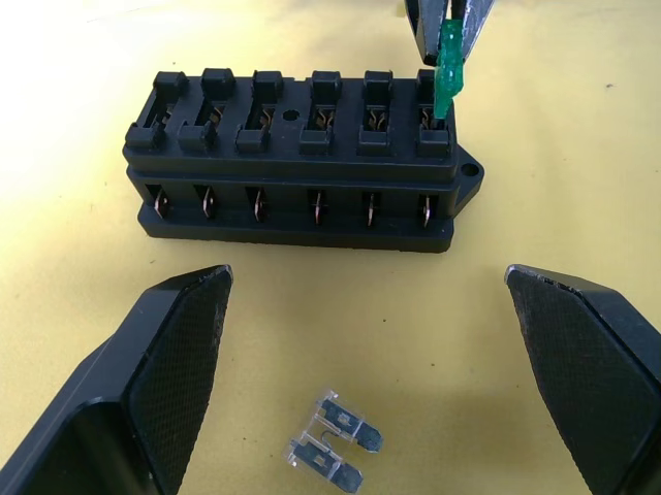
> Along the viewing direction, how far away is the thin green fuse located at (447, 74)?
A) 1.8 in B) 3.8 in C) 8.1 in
B)
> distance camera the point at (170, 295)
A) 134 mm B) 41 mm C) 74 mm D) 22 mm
C)
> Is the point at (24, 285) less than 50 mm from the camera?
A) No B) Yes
A)
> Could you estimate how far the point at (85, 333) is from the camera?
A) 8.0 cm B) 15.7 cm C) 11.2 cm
C)
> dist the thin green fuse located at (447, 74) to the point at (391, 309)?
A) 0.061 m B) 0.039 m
A)
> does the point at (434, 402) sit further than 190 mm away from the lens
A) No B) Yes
A)
